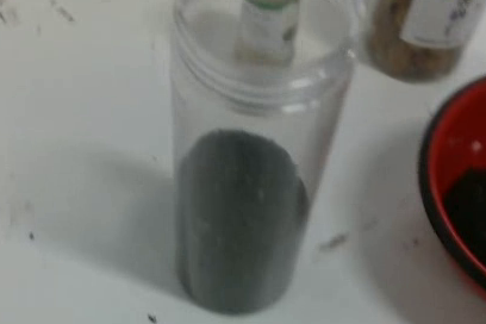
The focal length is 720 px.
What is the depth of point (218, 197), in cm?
28.1
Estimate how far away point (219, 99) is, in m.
0.232
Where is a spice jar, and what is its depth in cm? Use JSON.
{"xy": [424, 22], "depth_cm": 40.8}
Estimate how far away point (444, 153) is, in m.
0.374
